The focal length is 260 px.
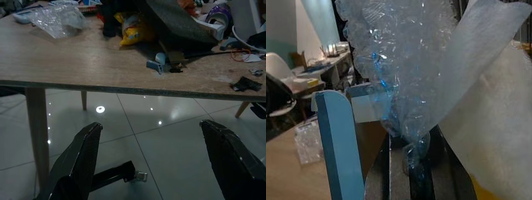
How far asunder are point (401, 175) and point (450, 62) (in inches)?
1.56

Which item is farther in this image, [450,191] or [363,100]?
[363,100]

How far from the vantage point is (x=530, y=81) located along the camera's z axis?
0.123 metres

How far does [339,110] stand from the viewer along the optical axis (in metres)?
0.117

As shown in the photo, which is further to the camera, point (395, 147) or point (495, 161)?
point (495, 161)

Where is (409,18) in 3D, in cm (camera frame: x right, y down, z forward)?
(0.4, -2.9, 9.2)

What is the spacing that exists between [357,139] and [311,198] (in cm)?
39.3

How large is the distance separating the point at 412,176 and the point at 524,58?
80 millimetres

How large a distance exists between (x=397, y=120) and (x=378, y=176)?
0.019 metres

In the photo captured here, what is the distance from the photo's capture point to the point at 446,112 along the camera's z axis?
0.083 m

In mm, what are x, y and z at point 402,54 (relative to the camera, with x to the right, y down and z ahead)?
(1, -16, 88)

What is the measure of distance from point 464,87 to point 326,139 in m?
0.065

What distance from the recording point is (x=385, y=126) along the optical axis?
0.085m

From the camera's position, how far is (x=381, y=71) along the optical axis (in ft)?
0.290

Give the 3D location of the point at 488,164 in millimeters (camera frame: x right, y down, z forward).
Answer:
(36, 26, 110)

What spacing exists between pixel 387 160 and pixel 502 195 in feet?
0.199

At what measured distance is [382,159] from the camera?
77 millimetres

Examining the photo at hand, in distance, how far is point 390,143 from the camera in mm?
80

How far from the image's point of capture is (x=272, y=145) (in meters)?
0.684

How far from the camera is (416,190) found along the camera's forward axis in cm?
7.2
